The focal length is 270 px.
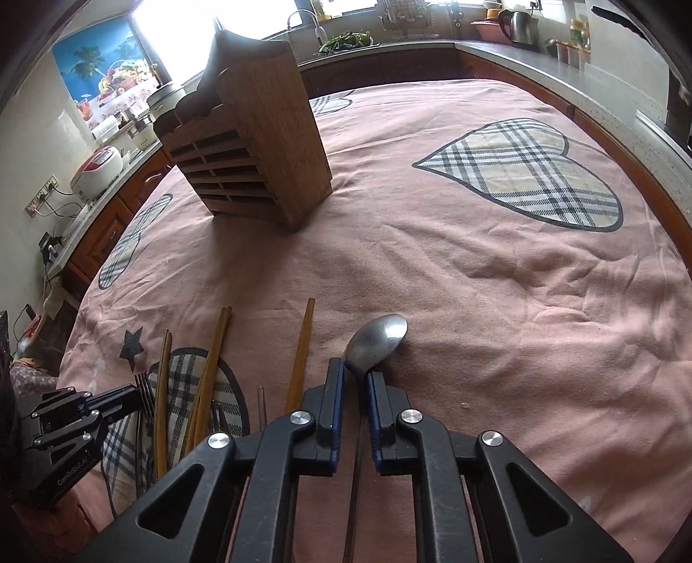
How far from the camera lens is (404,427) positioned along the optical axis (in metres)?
0.08

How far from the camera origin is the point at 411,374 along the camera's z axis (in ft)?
0.39

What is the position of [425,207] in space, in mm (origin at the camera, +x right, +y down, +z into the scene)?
(55, -66, 184)

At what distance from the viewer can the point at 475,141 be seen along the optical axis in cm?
22.3

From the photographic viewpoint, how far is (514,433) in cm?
8.9

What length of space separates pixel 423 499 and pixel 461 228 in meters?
0.16

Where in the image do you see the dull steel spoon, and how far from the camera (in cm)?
[377,338], 12.2 cm

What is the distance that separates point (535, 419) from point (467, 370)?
0.137 feet

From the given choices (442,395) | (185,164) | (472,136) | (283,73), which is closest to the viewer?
(442,395)

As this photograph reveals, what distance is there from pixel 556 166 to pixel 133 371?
43.3 centimetres

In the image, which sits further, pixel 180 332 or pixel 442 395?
pixel 180 332

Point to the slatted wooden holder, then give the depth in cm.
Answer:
(246, 147), 14.6 cm

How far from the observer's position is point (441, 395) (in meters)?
0.11

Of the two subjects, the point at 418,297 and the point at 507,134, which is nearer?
the point at 418,297

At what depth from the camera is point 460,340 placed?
0.12m

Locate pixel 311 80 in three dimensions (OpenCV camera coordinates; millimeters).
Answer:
(-193, -1049, 964)

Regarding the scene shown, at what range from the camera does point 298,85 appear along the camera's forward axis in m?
0.15

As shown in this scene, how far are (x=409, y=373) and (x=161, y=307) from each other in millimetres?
222

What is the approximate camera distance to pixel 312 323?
0.498 ft
